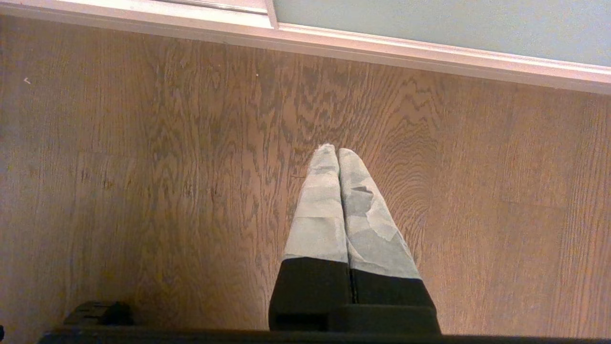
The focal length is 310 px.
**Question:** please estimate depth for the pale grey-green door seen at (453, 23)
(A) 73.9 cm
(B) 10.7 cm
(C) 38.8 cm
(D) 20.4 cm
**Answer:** (C) 38.8 cm

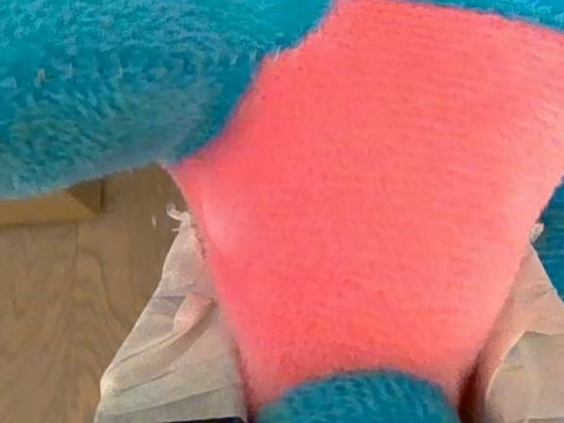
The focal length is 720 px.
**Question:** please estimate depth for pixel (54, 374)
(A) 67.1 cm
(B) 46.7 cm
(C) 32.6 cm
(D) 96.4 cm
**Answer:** (A) 67.1 cm

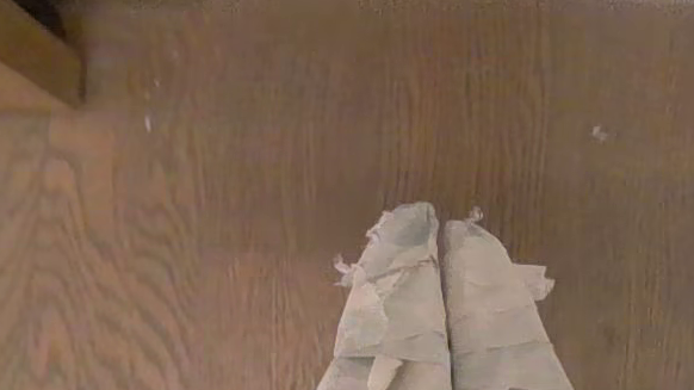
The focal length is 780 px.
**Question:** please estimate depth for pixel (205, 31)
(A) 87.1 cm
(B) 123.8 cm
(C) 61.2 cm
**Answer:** (C) 61.2 cm

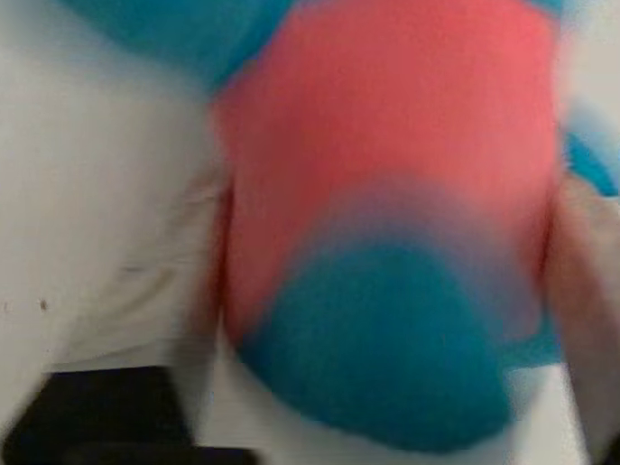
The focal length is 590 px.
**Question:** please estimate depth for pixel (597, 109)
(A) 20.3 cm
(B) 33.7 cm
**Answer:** (A) 20.3 cm

